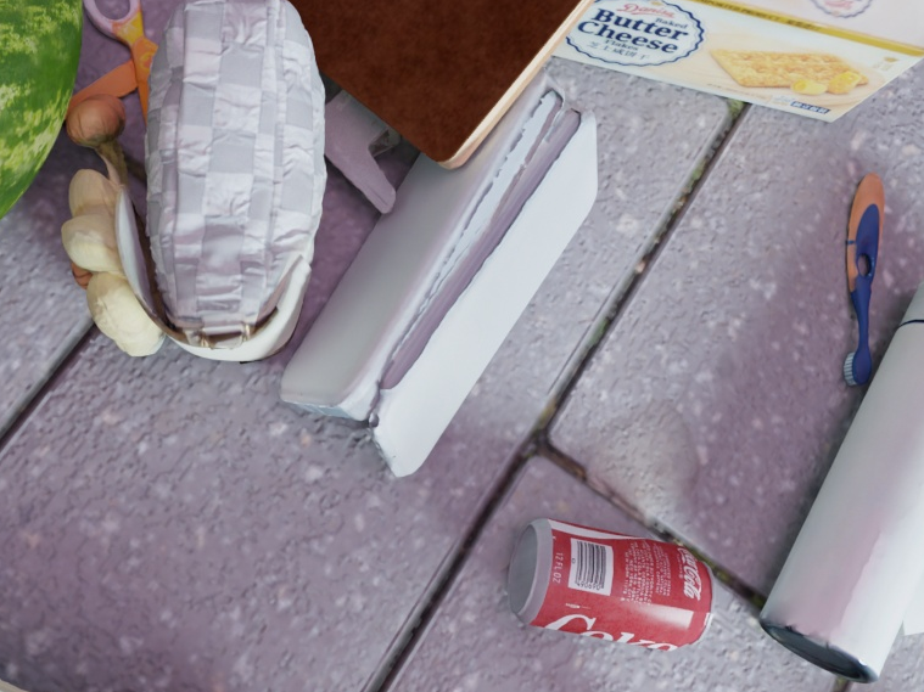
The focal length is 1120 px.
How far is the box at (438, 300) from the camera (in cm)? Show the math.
Opposite edges: (560, 93), (345, 419)
Real span ≈ 20.0 cm
Apparent span = sqrt((560 - 345)^2 + (419 - 93)^2) = 391 px
Depth = focal length * real span / apparent span = 1120 * 20.0 / 391 = 57.3 cm
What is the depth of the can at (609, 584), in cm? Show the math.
Opposite edges: (510, 566), (713, 604)
Real span ≈ 10.6 cm
Apparent span = sqrt((713 - 510)^2 + (604 - 566)^2) = 207 px
Depth = focal length * real span / apparent span = 1120 * 10.6 / 207 = 57.4 cm
